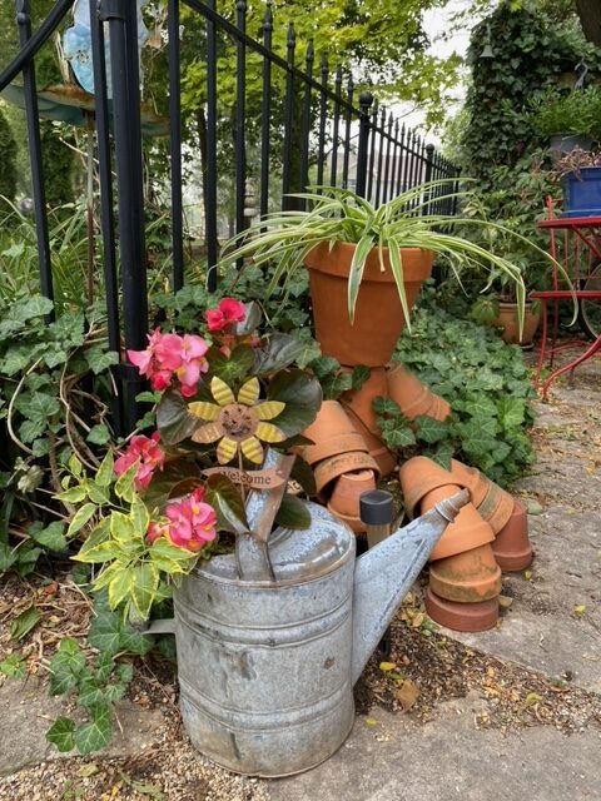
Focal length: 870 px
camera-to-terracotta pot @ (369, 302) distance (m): 1.5
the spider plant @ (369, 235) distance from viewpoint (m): 1.4
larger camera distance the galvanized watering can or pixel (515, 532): pixel (515, 532)
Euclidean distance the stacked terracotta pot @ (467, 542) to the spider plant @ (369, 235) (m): 0.5
